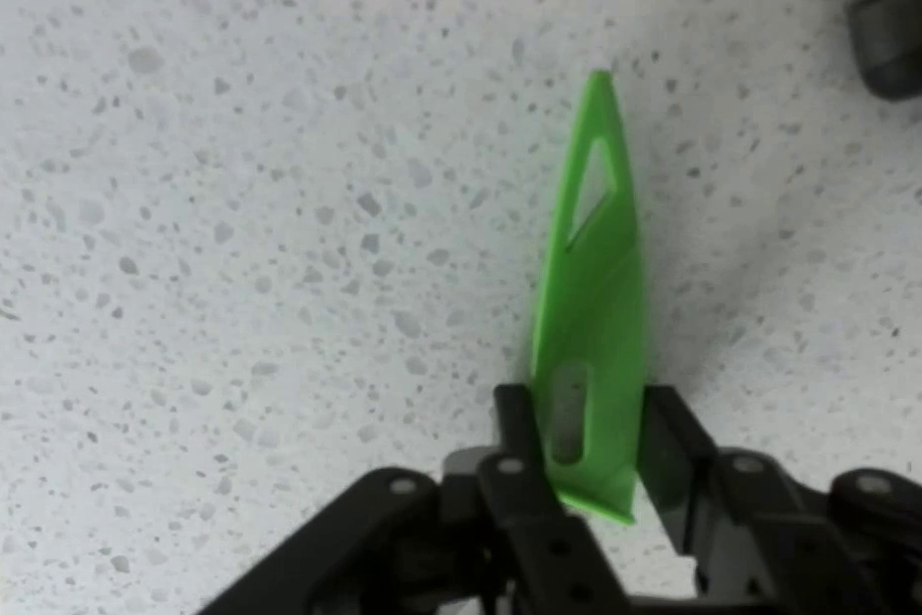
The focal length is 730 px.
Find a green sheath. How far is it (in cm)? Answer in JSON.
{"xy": [609, 300], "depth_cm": 15.6}
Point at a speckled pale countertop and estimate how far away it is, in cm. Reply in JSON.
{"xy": [254, 300], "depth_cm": 15.9}
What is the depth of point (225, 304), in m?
0.159
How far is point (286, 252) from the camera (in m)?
0.155
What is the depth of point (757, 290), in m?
0.165
